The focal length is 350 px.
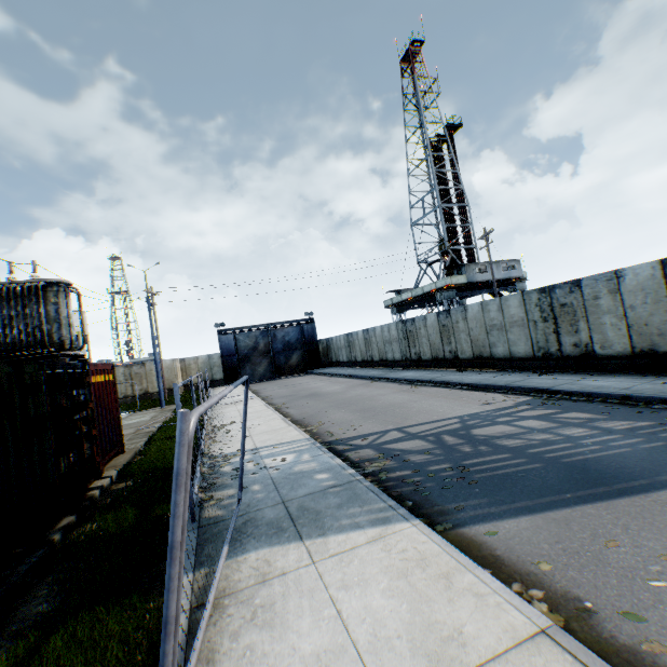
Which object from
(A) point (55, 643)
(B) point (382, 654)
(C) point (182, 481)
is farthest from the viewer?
(A) point (55, 643)

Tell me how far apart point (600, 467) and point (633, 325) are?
8126mm

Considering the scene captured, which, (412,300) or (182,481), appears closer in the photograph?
(182,481)

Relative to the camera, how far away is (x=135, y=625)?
331 cm

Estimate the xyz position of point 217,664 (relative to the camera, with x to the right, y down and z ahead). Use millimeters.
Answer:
(-949, 2708, 2847)

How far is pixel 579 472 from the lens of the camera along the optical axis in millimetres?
5598

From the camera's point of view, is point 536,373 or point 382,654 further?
point 536,373

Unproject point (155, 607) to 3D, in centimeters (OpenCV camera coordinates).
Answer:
(-192, 296, 375)

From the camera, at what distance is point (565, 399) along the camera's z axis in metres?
10.1

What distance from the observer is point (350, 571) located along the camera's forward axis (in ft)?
12.3

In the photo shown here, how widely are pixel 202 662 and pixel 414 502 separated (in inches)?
137

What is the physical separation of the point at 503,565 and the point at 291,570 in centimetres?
231

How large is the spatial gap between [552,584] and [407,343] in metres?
21.1

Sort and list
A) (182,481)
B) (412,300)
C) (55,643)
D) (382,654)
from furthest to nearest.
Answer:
1. (412,300)
2. (55,643)
3. (382,654)
4. (182,481)

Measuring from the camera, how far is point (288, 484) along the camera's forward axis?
21.3 feet

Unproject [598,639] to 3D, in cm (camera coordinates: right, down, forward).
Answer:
(209, 242, 278)

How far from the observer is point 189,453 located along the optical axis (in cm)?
216

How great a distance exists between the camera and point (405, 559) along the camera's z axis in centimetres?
380

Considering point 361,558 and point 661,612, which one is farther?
point 361,558

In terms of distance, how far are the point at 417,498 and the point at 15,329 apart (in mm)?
14106

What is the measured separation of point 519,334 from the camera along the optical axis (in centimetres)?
1536

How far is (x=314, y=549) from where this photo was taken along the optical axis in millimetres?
4240

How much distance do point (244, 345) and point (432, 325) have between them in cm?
2349
